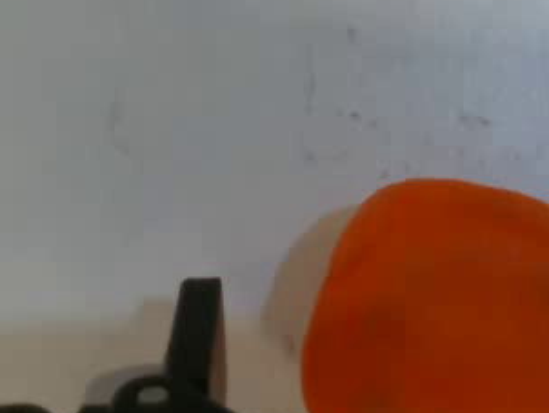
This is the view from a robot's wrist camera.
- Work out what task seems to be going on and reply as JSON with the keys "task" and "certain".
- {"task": "possibly approaching or handling an orange rounded object", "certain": false}
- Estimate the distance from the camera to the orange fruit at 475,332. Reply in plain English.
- The camera sees the orange fruit at 475,332 at a depth of 19.7 cm.
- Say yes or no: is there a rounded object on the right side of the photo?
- Yes, there is a rounded object on the right side.
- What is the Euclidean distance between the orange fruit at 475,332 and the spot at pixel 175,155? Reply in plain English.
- A straight line from the orange fruit at 475,332 to the spot at pixel 175,155 would be 8.5 cm long.
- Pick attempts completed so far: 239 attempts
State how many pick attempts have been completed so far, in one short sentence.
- So far, 239 pick attempts have been completed.
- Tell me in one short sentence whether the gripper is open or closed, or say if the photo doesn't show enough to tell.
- The photo doesn't show enough of the gripper to tell whether it is open or closed.
